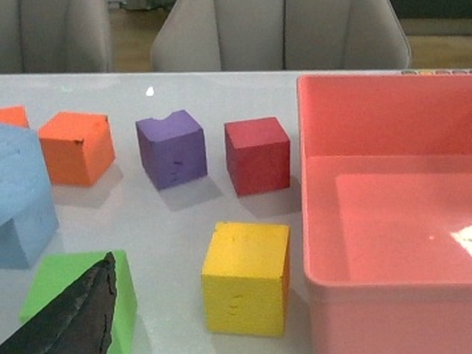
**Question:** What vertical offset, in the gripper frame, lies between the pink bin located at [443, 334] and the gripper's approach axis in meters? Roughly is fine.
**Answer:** A correction of 0.20 m down.

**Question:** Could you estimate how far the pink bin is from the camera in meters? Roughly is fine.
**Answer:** 0.34 m.

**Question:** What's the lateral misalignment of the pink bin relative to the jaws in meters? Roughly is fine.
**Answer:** Maybe 0.10 m to the right.

